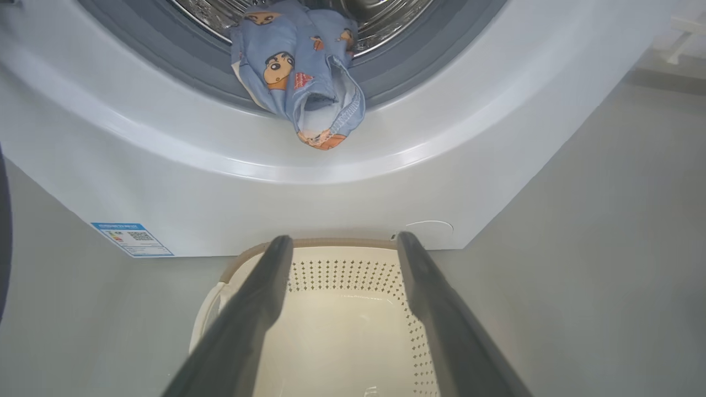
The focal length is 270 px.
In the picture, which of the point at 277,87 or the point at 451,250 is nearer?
the point at 277,87

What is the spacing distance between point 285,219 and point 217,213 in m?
0.089

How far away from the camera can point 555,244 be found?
0.579 meters

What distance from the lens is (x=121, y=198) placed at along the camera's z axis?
1.027 ft

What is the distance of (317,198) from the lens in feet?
1.131

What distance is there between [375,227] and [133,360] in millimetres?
411

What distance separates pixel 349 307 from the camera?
1.516 ft

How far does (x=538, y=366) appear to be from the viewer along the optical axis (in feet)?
1.427

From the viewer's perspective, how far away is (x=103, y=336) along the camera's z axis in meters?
0.397

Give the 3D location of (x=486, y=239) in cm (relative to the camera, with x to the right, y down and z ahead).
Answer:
(27.9, 5.3, 56.8)

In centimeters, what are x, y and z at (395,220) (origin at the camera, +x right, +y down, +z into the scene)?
(6.3, 1.1, 40.8)

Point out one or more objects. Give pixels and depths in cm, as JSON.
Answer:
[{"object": "light blue clothes", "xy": [301, 71], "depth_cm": 20.4}, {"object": "cream basket", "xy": [342, 331], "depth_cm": 44.2}, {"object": "blue label sticker", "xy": [132, 240], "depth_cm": 39.2}, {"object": "white washing machine", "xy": [342, 204], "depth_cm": 36.2}]

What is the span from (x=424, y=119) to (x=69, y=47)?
306mm

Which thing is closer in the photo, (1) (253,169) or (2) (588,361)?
(1) (253,169)

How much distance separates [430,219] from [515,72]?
0.226 meters

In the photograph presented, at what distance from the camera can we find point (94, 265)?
45.3 centimetres

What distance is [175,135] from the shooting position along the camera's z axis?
0.266 m

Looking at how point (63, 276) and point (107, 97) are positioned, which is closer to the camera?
point (107, 97)
